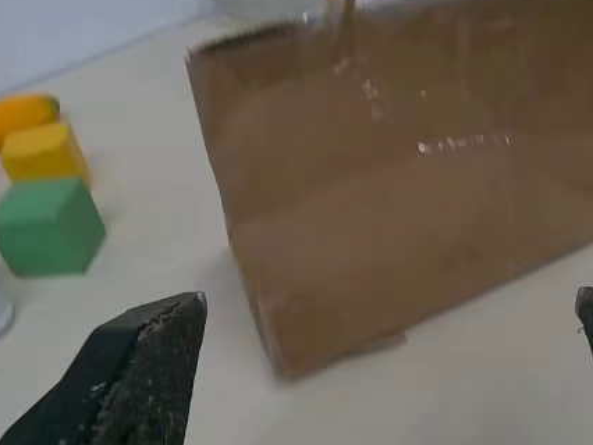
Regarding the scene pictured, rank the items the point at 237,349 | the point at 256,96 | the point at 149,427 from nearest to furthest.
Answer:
1. the point at 149,427
2. the point at 256,96
3. the point at 237,349

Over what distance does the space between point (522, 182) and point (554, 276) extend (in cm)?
5.7

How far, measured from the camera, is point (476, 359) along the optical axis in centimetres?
23.5

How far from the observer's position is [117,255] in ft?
1.115

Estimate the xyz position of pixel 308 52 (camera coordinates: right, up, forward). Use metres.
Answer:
(0.004, 0.062, 0.206)

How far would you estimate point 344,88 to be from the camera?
0.213 metres

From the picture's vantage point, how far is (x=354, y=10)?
204mm

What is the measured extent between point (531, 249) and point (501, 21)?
108 mm

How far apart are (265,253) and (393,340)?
0.074 metres

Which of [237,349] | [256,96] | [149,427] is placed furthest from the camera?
[237,349]

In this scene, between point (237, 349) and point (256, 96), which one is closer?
point (256, 96)

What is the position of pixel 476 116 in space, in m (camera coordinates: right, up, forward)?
(0.077, 0.046, 0.234)

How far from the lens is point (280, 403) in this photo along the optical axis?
0.760 feet

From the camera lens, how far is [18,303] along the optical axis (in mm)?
312

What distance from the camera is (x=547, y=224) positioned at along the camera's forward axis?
0.854 ft

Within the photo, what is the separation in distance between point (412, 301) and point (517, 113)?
96 millimetres

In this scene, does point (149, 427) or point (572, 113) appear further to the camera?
point (572, 113)

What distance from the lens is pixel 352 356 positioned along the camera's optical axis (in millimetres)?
246

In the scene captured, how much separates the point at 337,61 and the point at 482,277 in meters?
0.120

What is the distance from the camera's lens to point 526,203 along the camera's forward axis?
253 mm

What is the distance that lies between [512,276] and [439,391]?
0.245 feet

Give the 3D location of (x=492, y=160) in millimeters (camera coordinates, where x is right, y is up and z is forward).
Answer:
(88, 28, 242)
